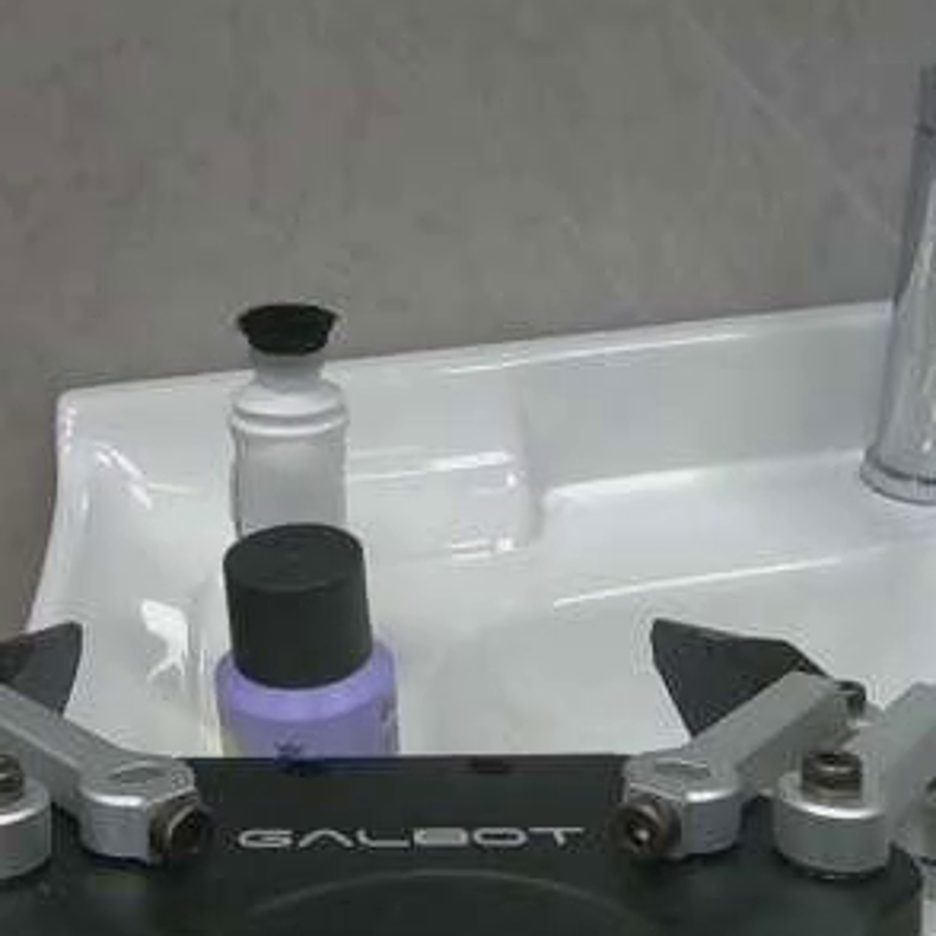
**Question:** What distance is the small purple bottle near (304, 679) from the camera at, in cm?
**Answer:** 29.5 cm

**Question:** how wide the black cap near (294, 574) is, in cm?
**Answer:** 3.2 cm

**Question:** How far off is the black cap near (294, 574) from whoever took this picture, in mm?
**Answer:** 299 mm

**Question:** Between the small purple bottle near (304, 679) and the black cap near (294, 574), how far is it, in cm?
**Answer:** 2.5 cm

